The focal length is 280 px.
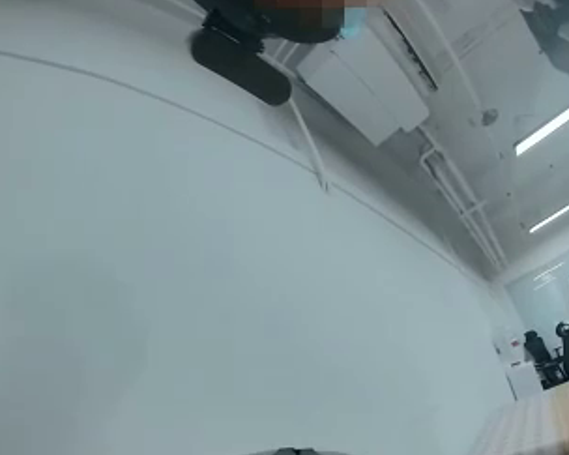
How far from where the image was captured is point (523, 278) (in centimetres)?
522.1

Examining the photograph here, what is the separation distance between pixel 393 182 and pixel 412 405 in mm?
2501

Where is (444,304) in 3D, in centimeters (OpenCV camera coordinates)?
(108.6, 47.0, 170.0)

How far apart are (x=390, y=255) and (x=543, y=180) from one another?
194.95 inches

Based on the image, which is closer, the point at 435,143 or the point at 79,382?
the point at 79,382

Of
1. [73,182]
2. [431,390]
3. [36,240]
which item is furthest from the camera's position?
[431,390]

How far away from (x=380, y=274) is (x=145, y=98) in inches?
44.50

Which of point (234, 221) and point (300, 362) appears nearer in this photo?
point (300, 362)

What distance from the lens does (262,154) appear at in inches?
45.88

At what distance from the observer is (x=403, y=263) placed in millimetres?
1543

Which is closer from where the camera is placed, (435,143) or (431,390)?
(431,390)

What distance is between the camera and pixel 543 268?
4.99 metres

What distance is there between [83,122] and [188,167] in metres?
0.30

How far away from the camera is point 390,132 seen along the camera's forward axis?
217.5cm

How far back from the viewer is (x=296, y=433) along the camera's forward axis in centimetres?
45.3

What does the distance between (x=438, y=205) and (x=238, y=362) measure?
407.8 cm

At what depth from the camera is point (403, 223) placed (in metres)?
2.12

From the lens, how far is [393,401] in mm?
712

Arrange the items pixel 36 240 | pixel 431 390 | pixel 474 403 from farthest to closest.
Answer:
pixel 474 403
pixel 431 390
pixel 36 240

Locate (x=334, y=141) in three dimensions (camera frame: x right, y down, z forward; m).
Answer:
(0.370, -0.665, 2.199)

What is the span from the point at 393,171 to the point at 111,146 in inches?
117.87

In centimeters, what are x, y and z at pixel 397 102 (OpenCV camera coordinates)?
(79.1, -93.3, 198.9)

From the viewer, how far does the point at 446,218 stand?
13.234 ft
